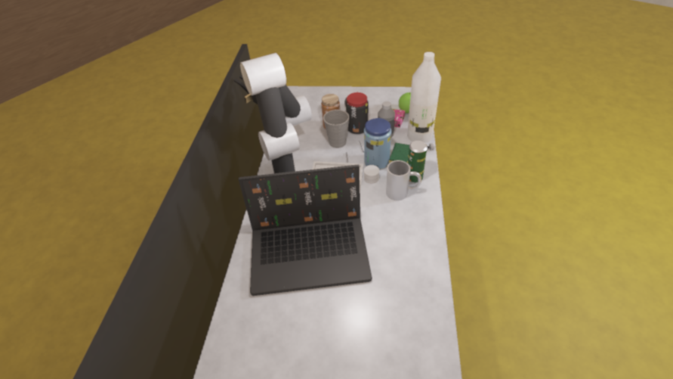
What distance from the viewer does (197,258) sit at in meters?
1.257

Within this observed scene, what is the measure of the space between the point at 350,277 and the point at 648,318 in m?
1.330

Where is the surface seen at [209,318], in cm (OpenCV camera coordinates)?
(-40.8, 41.6, 136.3)

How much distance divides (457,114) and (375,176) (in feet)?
4.910

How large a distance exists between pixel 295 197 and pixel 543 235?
1.340 meters

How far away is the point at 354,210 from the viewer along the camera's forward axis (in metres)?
1.210

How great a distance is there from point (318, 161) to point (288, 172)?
0.339 metres

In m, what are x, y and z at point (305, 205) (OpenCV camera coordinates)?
(-0.086, 0.044, 1.178)

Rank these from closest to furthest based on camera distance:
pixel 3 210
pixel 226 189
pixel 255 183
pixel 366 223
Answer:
pixel 255 183 → pixel 366 223 → pixel 226 189 → pixel 3 210

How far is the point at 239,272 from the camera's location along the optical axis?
44.74 inches

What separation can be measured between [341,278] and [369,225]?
0.199m

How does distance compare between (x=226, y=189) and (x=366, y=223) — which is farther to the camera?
(x=226, y=189)

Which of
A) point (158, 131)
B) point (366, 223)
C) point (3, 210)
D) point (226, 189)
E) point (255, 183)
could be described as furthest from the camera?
point (158, 131)

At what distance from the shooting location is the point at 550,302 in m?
1.716

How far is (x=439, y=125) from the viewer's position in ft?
8.379

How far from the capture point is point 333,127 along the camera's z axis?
4.588 ft

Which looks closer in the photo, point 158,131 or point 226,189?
point 226,189

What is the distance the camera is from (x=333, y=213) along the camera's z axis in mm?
1209

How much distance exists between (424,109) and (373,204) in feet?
1.182

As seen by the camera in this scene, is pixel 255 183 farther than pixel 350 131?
No

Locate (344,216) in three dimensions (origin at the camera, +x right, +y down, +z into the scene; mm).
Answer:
(22, 78, 1221)

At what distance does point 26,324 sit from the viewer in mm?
1757

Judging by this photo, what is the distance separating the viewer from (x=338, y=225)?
1.216 metres
